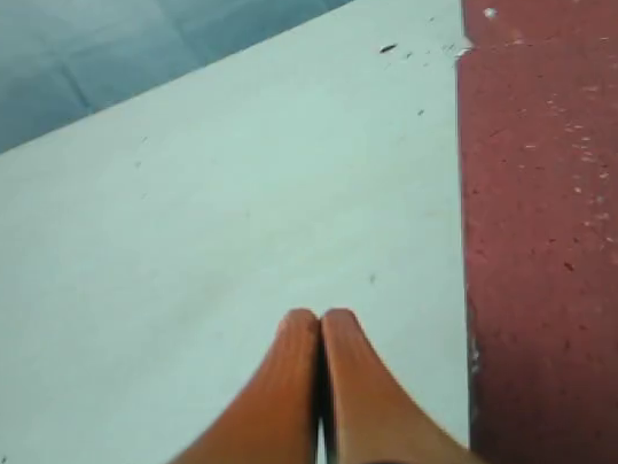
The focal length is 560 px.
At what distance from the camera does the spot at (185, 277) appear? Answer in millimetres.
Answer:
Around 357 millimetres.
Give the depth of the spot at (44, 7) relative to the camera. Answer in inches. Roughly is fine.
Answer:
Around 17 inches.
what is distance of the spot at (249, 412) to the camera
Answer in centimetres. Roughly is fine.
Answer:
Around 8 centimetres.
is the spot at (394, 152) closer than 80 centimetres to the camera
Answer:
Yes.
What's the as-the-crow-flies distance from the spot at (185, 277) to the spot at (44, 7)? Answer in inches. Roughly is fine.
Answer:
Around 10 inches.
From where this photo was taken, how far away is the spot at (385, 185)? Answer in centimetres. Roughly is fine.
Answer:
Around 35 centimetres.
